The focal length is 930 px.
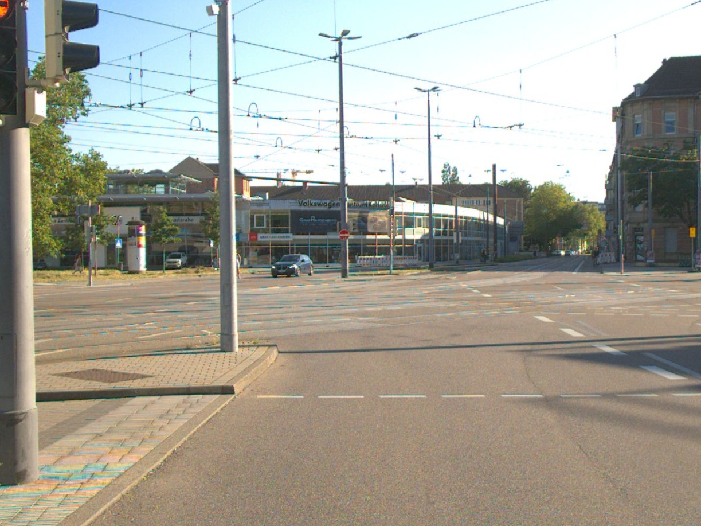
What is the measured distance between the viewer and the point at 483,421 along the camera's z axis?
8868 millimetres

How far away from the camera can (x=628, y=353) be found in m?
15.1

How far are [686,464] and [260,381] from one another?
18.7 feet

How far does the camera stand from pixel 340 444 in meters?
7.66

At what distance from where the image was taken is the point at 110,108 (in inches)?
1002

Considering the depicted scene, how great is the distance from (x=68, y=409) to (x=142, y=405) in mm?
712

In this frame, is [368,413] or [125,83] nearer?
[368,413]

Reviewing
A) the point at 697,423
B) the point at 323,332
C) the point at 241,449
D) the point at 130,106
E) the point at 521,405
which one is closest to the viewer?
the point at 241,449

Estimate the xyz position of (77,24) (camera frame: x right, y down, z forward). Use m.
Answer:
(-1.81, -1.50, 6.22)

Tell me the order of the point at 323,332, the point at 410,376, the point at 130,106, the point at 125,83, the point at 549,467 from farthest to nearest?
1. the point at 130,106
2. the point at 125,83
3. the point at 323,332
4. the point at 410,376
5. the point at 549,467

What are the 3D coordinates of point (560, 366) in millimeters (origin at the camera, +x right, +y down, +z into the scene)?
(3032, 1432, 13266)

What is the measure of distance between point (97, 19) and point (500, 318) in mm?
16252

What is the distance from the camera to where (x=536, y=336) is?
17.6 m

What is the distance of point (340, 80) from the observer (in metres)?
55.1

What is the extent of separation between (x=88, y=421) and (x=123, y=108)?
712 inches

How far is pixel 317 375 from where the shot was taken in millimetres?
12145

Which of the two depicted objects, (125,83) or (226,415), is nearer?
(226,415)

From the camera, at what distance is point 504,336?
17658 mm

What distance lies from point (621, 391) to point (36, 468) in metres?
6.98

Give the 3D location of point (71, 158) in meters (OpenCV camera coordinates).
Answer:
(-22.97, -8.26, 77.54)

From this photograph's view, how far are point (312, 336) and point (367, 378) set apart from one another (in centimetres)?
561

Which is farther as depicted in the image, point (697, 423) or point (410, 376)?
point (410, 376)

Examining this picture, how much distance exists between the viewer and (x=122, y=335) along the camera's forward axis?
58.7 feet
